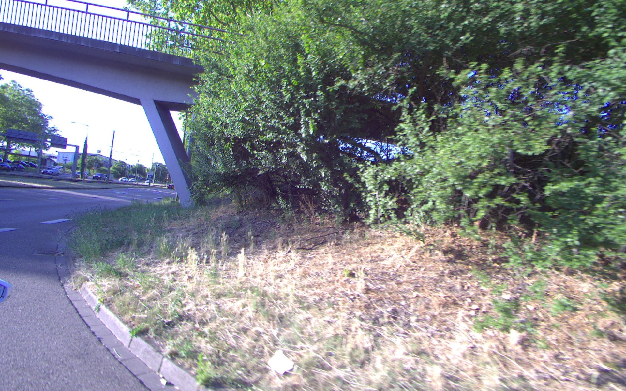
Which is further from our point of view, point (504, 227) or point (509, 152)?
point (504, 227)

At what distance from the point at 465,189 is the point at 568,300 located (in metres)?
2.04

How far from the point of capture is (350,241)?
5.66 metres

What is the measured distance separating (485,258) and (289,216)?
12.7ft

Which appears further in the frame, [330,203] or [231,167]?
[231,167]

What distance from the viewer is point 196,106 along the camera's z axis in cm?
747

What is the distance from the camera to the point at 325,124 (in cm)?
517

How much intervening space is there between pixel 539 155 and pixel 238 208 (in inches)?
313

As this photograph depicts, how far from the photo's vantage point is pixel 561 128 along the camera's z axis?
2797 millimetres

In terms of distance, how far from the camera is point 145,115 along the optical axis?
12614mm

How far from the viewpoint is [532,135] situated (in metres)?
3.14

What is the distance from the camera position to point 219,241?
6.65m

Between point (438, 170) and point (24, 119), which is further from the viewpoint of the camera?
point (24, 119)

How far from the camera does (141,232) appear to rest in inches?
315

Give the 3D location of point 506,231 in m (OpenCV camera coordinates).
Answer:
(3.15, 0.43, 5.27)

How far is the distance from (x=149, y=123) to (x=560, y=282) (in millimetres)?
13454

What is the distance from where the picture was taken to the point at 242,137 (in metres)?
6.05

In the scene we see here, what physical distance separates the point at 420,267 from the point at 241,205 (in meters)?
6.38

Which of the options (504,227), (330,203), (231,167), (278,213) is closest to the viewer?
(504,227)

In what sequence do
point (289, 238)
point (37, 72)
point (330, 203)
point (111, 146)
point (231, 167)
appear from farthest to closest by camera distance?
point (111, 146)
point (37, 72)
point (231, 167)
point (330, 203)
point (289, 238)

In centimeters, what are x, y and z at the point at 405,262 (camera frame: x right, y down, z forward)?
(138, 84, 485)

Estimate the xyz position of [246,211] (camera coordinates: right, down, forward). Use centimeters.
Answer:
(-198, 21, 935)

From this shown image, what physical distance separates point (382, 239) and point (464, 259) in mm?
1417
